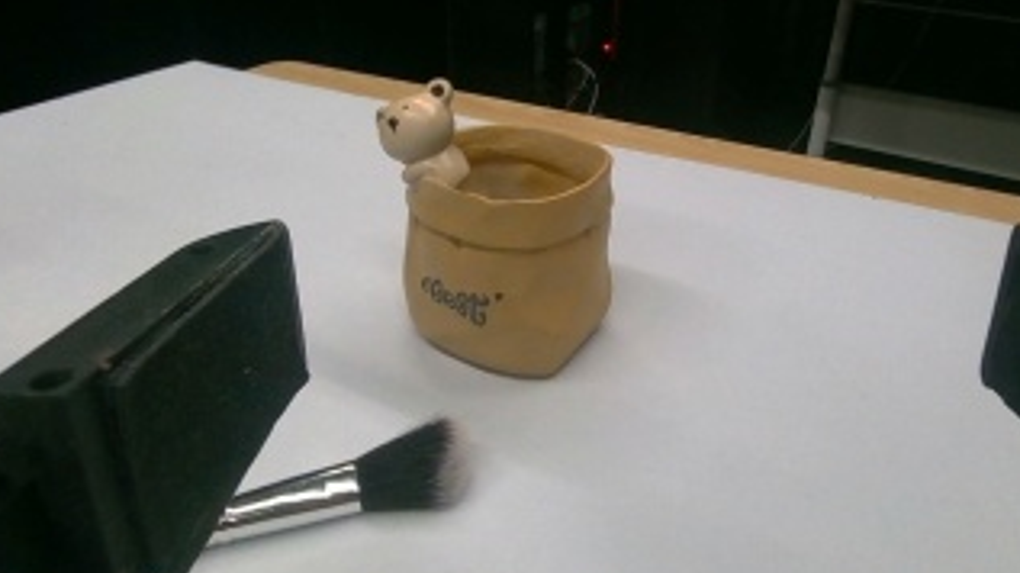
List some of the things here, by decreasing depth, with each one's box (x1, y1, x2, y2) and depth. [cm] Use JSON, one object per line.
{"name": "brown bear pot", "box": [405, 126, 611, 377], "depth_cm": 24.4}
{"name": "makeup brush", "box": [209, 418, 467, 547], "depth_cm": 21.3}

